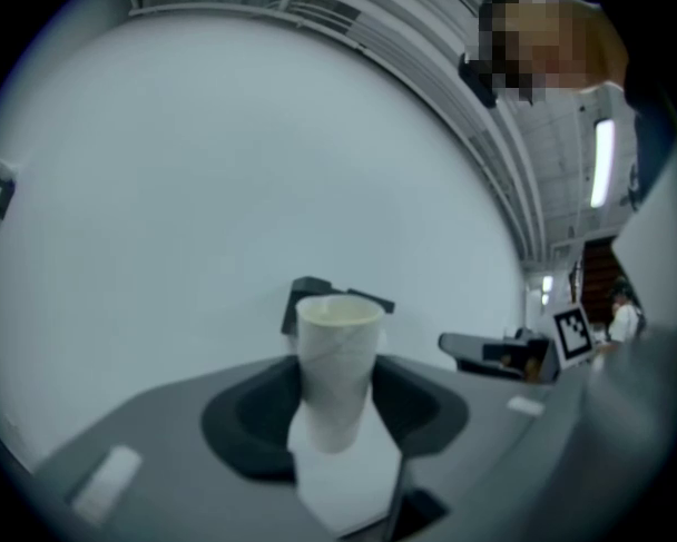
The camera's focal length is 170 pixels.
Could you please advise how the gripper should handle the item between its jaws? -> Hold it upright with a gentle grip so that the cup isn't crushed or tipped.
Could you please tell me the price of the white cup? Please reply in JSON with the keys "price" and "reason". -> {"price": null, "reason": "The price can't be told from the photo."}
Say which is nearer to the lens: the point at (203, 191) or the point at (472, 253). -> I'd say the point at (203, 191).
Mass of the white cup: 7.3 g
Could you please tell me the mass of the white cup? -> The white cup has a mass of 7.3 g.
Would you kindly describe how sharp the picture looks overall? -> The picture is rather soft and blurry, with strong fisheye distortion.
